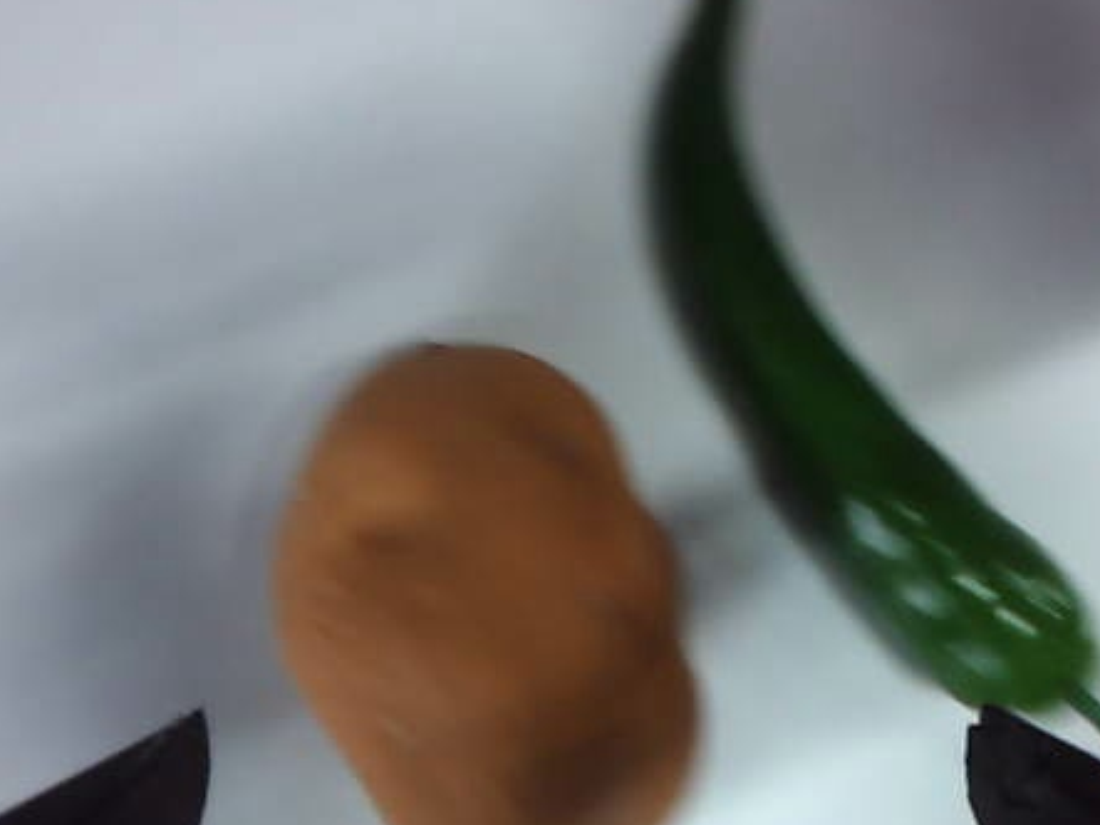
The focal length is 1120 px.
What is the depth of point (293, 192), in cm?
23.1
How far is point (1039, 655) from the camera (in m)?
0.199
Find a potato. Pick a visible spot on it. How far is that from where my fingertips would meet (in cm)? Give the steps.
Where the fingertips would meet: pixel (593, 749), depth ≈ 13.3 cm
Potato: pixel (479, 583), depth ≈ 16.0 cm
Forward = object depth − fingertip depth = 16.0 − 13.3 = 2.7 cm
Right of the fingertips ≈ -1.6 cm
Down from the fingertips ≈ -1.8 cm
Straight-line distance = √(forward² + right² + down²) = √(2.7² + (-1.6)² + (-1.8)²) = 3.6 cm
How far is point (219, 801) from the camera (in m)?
0.224
